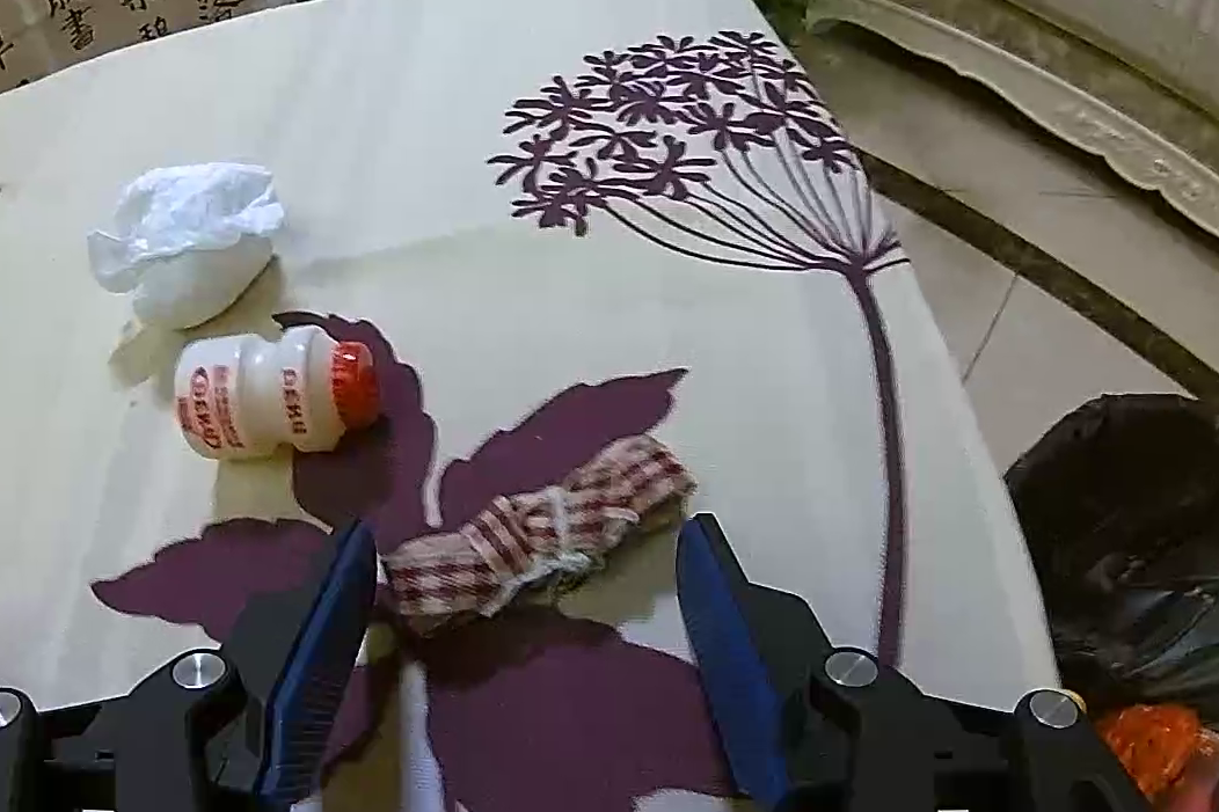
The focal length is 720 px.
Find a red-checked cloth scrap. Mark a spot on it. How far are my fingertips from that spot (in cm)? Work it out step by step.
Where the fingertips would meet: pixel (534, 554), depth ≈ 12.9 cm
Red-checked cloth scrap: pixel (545, 536), depth ≈ 12.3 cm
Ahead = object depth - fingertip depth = 12.3 - 12.9 = -0.6 cm
Right of the fingertips ≈ 0.2 cm
Down from the fingertips ≈ -0.5 cm
Straight-line distance = √(ahead² + right² + down²) = √((-0.6)² + 0.2² + (-0.5)²) = 0.8 cm
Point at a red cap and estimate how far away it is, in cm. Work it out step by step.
Position in the image: (355, 385)
Opposite edges: (347, 342), (359, 428)
Apparent span = √((359 - 347)² + (428 - 342)²) = 87 px
Physical span ≈ 1.7 cm
Depth = focal length × physical span / apparent span = 720 × 1.7 / 87 = 14.1 cm
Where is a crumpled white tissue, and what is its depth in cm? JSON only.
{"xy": [191, 253], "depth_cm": 15.3}
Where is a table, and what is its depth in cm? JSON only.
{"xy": [643, 212], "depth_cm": 17.8}
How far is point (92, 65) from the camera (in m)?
0.307
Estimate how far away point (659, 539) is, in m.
0.127
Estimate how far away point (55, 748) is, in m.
0.063
